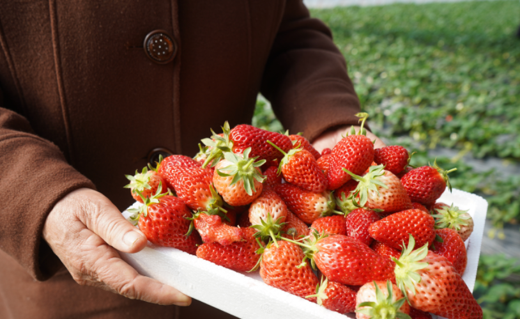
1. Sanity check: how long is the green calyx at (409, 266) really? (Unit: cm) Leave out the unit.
3.6
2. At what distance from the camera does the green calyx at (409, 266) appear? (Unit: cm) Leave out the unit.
29.1
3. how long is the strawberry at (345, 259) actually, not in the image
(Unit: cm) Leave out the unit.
7.1
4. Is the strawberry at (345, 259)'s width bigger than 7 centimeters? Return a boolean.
false
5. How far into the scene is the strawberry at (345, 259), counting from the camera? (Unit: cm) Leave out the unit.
29.7
